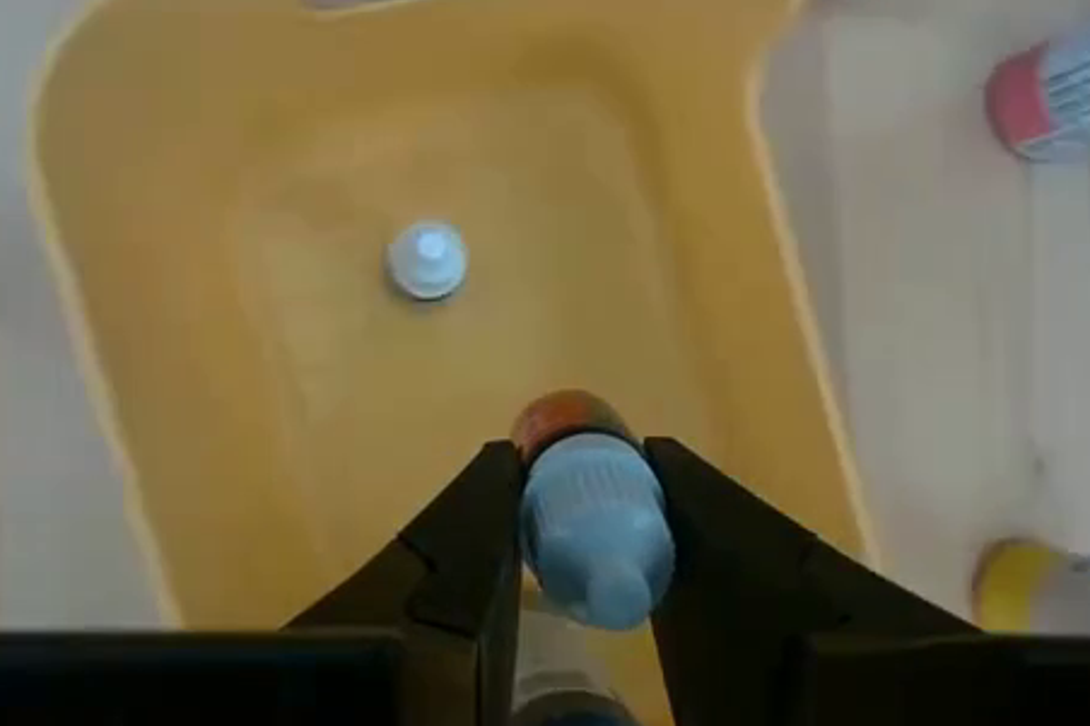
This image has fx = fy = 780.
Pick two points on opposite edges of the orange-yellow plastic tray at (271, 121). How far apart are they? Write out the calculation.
True size: about 13.8 cm
Edges: (66, 297), (782, 209)
Size in the image = sqrt((782 - 66)^2 + (297 - 209)^2) = 721 px
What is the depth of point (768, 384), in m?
0.188
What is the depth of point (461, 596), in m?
0.063
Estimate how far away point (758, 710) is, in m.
0.064
